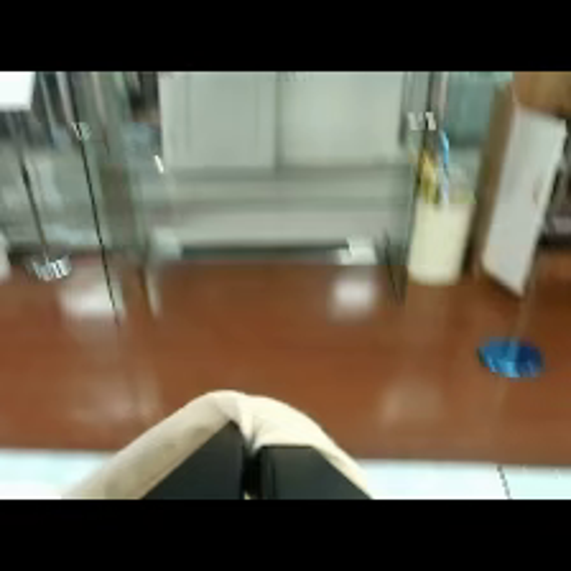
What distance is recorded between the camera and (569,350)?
3.854ft
